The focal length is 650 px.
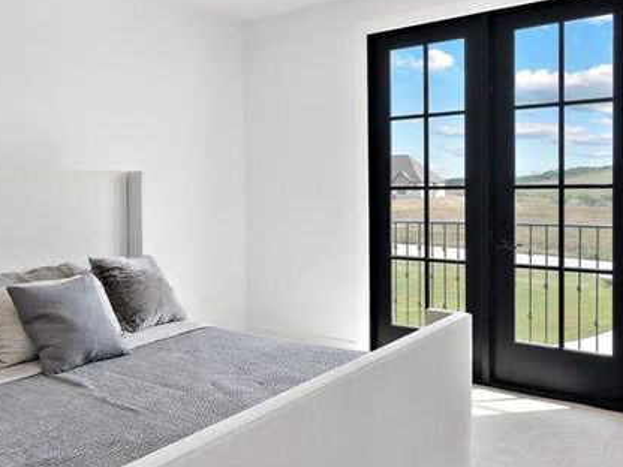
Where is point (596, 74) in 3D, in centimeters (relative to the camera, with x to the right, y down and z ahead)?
(153, -89, 385)

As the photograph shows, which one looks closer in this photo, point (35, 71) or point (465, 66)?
point (35, 71)

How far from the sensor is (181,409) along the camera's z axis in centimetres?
210

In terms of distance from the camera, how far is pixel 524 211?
13.5 ft

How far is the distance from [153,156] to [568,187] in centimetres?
250

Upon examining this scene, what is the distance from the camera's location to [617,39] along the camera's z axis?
3.78 meters

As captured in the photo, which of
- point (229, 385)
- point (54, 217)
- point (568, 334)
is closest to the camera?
point (229, 385)

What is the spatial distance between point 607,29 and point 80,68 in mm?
2963

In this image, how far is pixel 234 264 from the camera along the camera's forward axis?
501 centimetres

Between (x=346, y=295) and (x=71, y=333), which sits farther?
(x=346, y=295)

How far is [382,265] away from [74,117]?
229 centimetres

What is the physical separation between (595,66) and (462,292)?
1505 mm

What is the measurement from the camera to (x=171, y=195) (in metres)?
4.40

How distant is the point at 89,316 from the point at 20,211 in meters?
0.90

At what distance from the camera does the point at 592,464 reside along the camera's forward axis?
315 cm

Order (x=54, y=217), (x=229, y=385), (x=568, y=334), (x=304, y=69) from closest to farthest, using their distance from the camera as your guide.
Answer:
(x=229, y=385)
(x=54, y=217)
(x=568, y=334)
(x=304, y=69)

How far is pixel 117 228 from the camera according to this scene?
148 inches

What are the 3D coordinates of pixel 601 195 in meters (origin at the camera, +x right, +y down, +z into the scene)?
(1.55, -0.22, 3.89)

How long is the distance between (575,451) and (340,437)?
191 centimetres

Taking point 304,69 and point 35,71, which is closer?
point 35,71

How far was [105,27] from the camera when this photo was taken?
12.6 feet

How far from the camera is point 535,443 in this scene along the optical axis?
11.0ft

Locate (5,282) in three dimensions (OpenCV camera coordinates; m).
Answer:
(-1.42, 0.23, 2.84)
